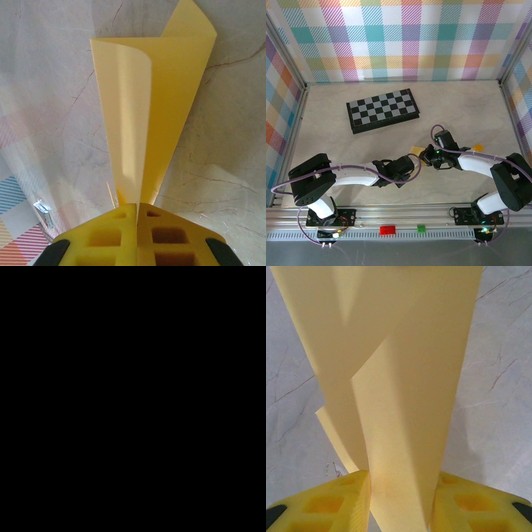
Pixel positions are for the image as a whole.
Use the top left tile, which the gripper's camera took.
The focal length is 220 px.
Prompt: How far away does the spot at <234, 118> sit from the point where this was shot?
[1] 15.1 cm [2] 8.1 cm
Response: [2] 8.1 cm

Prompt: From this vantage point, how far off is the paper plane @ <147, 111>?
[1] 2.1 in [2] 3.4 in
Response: [2] 3.4 in

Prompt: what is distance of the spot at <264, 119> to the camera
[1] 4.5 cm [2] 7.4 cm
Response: [2] 7.4 cm

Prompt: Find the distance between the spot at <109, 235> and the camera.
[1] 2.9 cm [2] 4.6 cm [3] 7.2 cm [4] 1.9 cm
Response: [3] 7.2 cm

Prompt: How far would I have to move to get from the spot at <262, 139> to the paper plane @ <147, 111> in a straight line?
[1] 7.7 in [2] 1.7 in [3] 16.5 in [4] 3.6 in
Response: [2] 1.7 in

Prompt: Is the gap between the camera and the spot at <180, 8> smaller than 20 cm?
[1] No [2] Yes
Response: [2] Yes

